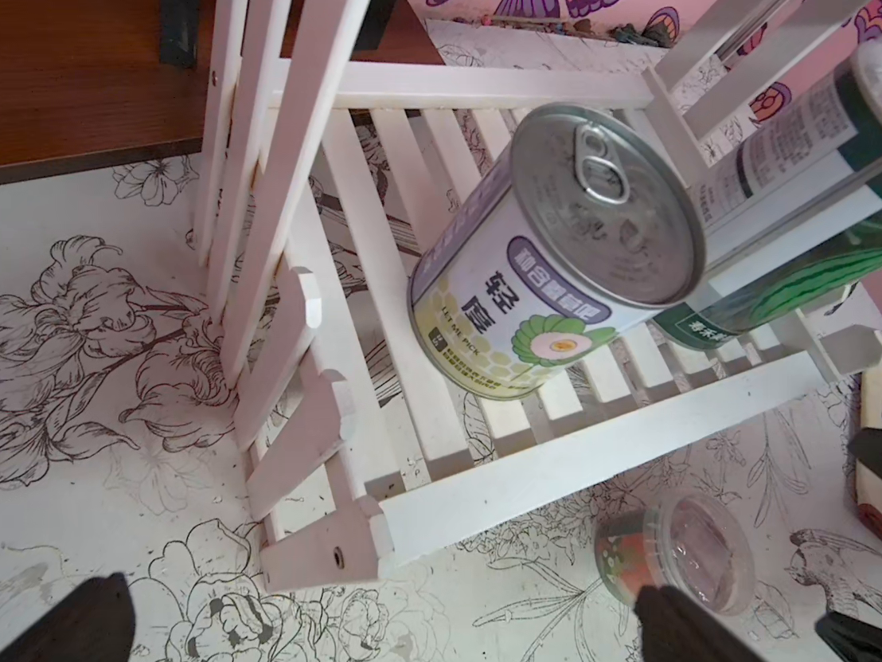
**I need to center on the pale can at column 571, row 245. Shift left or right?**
Right, as far as I can tell.

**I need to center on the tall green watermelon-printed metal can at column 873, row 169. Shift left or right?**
Right, as far as I can tell.

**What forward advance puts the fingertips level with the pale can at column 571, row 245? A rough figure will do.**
9 cm or so.

